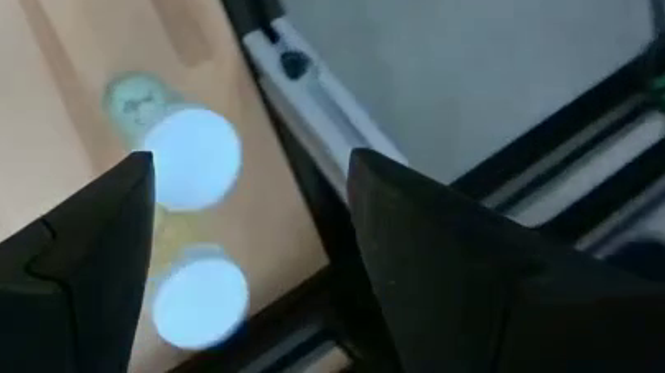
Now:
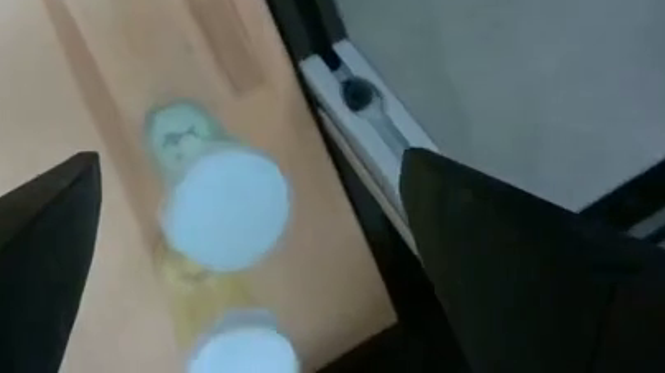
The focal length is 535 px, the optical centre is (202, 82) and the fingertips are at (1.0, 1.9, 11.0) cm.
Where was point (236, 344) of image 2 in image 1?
[195, 275]
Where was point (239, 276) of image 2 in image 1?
[194, 216]
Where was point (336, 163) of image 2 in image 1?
[275, 122]
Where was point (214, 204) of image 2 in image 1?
[176, 153]
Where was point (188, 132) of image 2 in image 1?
[146, 99]
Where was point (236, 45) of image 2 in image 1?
[187, 21]
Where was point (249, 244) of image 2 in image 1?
[204, 189]
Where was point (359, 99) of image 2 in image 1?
[296, 69]
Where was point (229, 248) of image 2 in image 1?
[186, 193]
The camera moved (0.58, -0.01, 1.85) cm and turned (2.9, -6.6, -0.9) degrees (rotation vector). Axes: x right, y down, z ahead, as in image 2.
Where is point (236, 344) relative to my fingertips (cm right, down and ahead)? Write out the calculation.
Match in image 1: (195, 275)
Lens distortion: small
Corrected for the turn = (195, 275) rotated by (-2.9, 6.6, 0.9) degrees = (254, 308)
Disparity in y = 308 - 344 = -36 px
Pixels from centre = 308 - 82 = 226 px
Depth = (focal length * move down - pixels from centre * move ahead) / disparity = (535 * (-0.01) - 226 * 1.85) / (-36) = (-5.35 - 418.1) / (-36) = -423.45 / (-36) = 11.8 cm
Right of the camera = (x - centre x) * depth / focal length = (236 - 202) * 11.8 / 535 = 0.7 cm
Down from the camera = (y - centre y) * depth / focal length = (344 - 82) * 11.8 / 535 = 5.8 cm
From the fingertips = (right, down, depth) - fingertips = (0.7, 5.8, 11.8) - (1.0, 1.9, 11.0) = (-0.3, 3.9, 0.8) cm
Between the fingers? no
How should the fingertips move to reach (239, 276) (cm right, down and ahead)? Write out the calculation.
Match in image 1: (194, 216)
Lens distortion: small, but there's too little parallax to triangulate reliably
Estimated depth ≈ 17.9 cm
Right of the camera = (x - centre x) * depth / focal length = (239 - 202) * 17.9 / 535 = 1.2 cm
Down from the camera = (y - centre y) * depth / focal length = (276 - 82) * 17.9 / 535 = 6.5 cm
From the fingertips = (right, down, depth) - fingertips = (1.2, 6.5, 17.9) - (1.0, 1.9, 11.0) = (0.2, 4.6, 6.9) cm
Between the fingers? no
